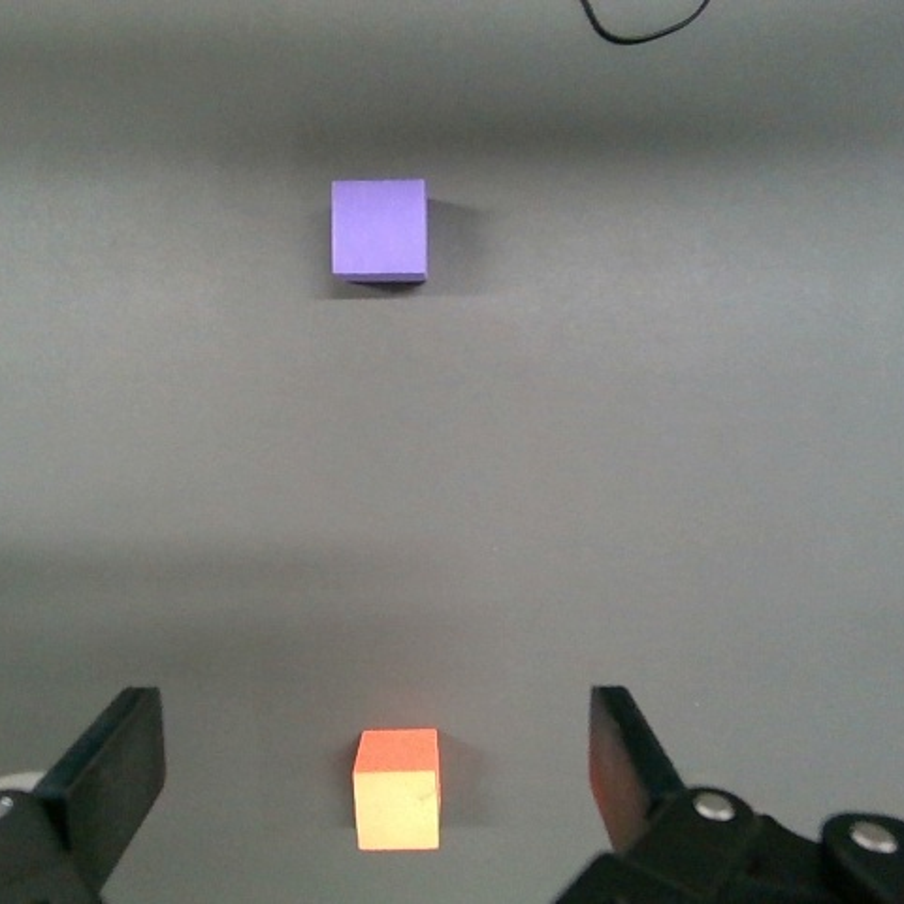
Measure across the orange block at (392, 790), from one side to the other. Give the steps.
Real size ≈ 6.3 cm
Opposite edges: (355, 790), (439, 790)
Size in the image = 439 - 355 = 84 px
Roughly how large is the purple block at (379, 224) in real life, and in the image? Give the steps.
Real size ≈ 6.3 cm
Opposite edges: (379, 181), (379, 281)
Size in the image = 281 - 181 = 100 px
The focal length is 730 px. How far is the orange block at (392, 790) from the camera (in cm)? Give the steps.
Depth = focal length * real size / size in the image = 730 * 6.3 / 84 = 54.8 cm
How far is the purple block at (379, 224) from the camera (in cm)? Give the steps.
Depth = focal length * real size / size in the image = 730 * 6.3 / 100 = 46.0 cm
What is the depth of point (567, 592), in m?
0.561
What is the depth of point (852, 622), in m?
0.551
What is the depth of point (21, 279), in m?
0.553
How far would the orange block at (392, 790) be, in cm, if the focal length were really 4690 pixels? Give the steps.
Depth = focal length * real size / size in the image = 4690 * 6.3 / 84 = 351.8 cm
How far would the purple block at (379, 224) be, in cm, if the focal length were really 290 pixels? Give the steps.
Depth = focal length * real size / size in the image = 290 * 6.3 / 100 = 18.3 cm
